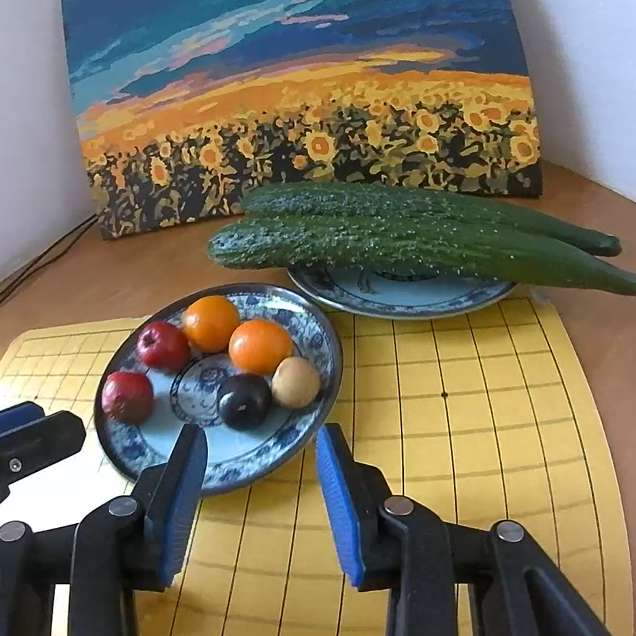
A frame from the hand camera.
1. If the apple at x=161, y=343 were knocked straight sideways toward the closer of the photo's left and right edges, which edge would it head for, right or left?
Left
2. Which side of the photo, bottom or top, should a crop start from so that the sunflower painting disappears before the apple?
Top
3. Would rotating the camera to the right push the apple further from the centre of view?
Yes
